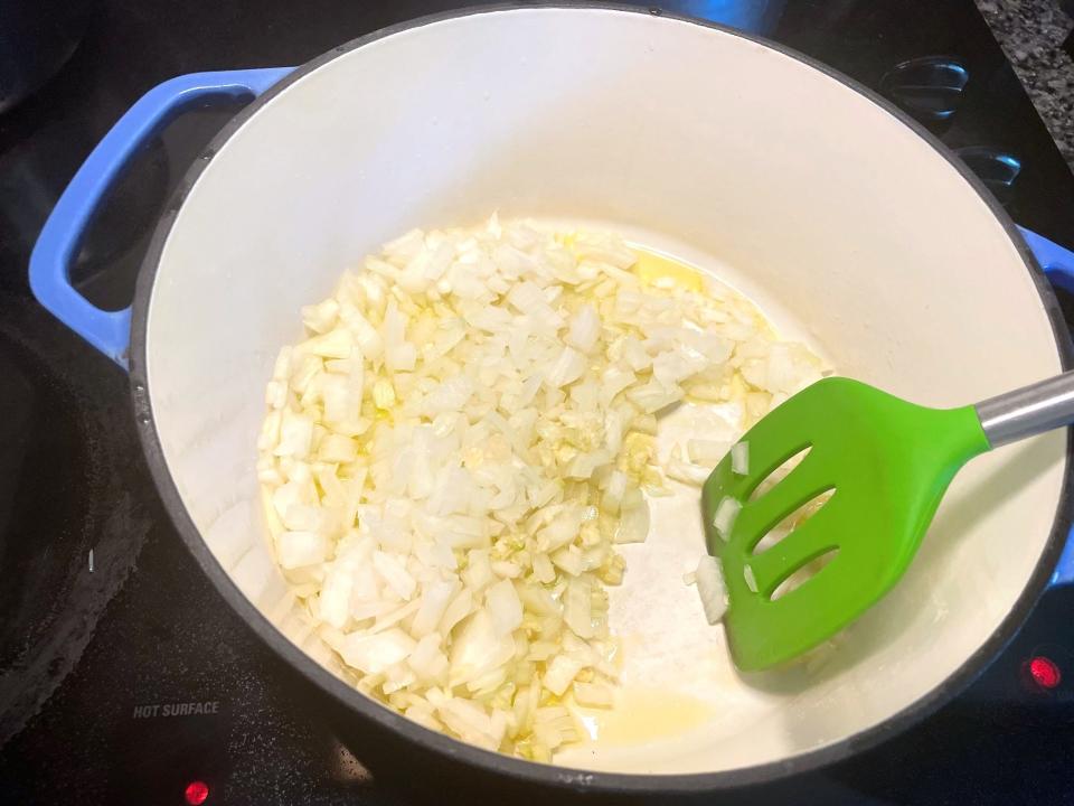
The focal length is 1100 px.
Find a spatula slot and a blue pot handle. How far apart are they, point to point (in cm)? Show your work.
Spatula slot: at (792, 521), depth: about 36.6 cm
Blue pot handle: at (100, 184), depth: about 31.8 cm
Offset in the image plane: about 23.5 cm
Depth offset = 36.6 - 31.8 = 4.8 cm
Distance = sqrt(offset in the image plane^2 + depth offset^2) = sqrt(23.5^2 + 4.8^2) = 24.0 cm
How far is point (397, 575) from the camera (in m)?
0.33
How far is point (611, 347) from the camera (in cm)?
39.5
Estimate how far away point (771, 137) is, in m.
0.39
